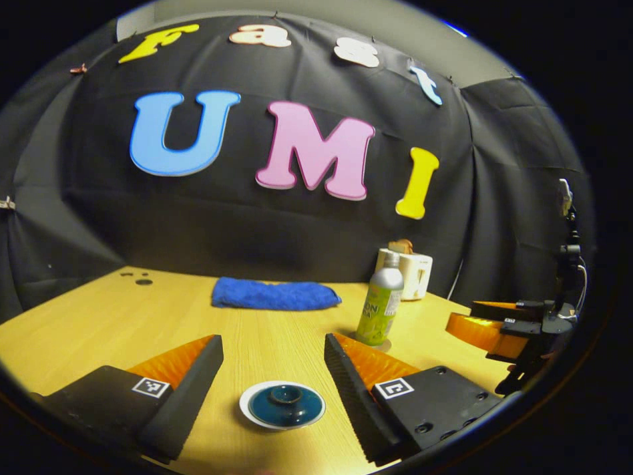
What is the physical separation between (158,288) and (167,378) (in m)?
0.54

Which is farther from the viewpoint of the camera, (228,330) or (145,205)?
(145,205)

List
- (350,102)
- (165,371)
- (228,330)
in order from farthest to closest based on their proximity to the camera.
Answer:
1. (350,102)
2. (228,330)
3. (165,371)

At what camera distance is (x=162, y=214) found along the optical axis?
507 millimetres

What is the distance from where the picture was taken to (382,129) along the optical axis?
677mm

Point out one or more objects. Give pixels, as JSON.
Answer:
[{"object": "teacup lid", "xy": [282, 403]}]

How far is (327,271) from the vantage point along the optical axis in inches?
29.60

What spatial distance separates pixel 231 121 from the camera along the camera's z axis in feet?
1.66

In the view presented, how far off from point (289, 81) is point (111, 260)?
0.94 metres

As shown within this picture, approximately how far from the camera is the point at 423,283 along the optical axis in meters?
0.64

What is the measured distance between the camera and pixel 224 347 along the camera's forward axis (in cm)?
28.8

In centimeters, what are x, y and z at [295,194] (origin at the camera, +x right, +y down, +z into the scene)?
(-6.2, -15.0, 63.8)

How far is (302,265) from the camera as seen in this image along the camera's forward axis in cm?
70.6

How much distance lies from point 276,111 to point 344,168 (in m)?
0.30

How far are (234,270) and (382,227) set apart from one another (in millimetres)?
555

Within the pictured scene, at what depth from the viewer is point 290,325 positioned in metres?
0.42

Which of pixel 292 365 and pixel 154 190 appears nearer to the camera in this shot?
pixel 292 365

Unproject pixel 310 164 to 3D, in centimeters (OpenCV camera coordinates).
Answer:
(-1.0, -25.5, 62.3)
